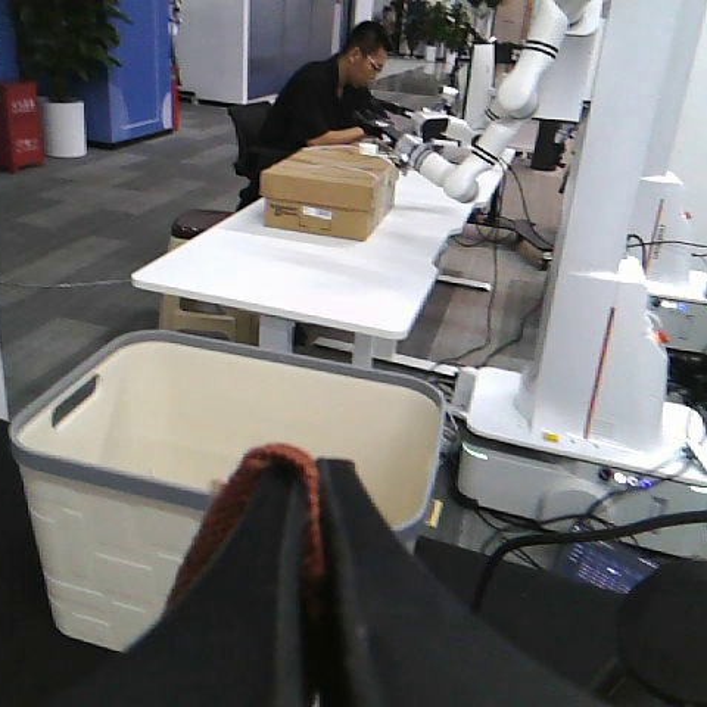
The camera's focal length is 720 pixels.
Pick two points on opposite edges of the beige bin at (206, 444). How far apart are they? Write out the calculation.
Real size ≈ 38.7 cm
Edges: (32, 524), (429, 384)
Size in the image = √((429 - 32)² + (524 - 384)²) = 421 px
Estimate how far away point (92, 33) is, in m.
5.048
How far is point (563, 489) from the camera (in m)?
1.942
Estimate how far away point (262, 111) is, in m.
3.298
